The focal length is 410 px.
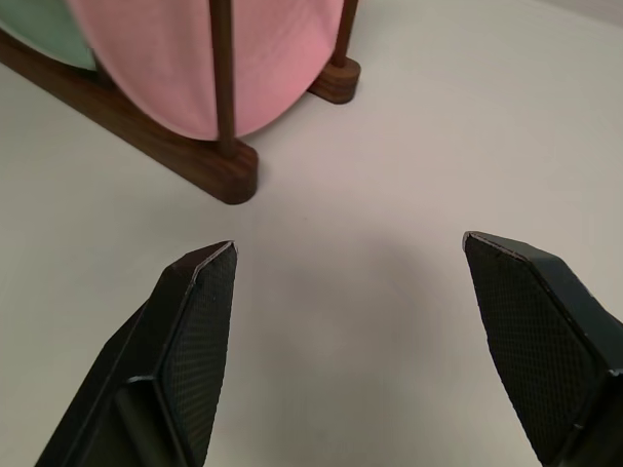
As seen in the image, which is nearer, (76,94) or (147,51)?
(147,51)

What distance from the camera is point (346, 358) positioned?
0.487 feet

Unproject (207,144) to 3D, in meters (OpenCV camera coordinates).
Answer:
(-0.048, -0.041, 0.187)

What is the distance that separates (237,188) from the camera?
0.187 metres

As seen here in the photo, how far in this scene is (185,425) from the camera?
0.065 m

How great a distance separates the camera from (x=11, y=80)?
22.5 cm

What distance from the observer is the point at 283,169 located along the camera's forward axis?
212mm

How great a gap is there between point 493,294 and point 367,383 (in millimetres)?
71

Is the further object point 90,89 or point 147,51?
point 90,89

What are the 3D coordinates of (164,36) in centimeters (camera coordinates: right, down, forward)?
(-5.4, -7.3, 14.7)

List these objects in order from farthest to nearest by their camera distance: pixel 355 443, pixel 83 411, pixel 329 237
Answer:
pixel 329 237
pixel 355 443
pixel 83 411

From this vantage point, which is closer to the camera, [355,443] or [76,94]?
[355,443]

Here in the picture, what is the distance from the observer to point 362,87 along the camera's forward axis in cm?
26.4

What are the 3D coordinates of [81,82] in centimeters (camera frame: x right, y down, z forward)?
(-11.6, -7.6, 20.1)

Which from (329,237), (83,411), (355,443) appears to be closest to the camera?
(83,411)

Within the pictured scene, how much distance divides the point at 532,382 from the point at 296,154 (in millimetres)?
169

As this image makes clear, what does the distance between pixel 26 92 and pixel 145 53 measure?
0.128 m

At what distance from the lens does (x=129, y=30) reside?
13.3 centimetres

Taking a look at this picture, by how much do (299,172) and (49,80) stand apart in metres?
0.139

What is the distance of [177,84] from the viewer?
15.9 centimetres

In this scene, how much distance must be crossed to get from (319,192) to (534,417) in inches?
5.81

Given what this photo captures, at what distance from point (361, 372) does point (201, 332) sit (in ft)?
0.289

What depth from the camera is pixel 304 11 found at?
8.66 inches
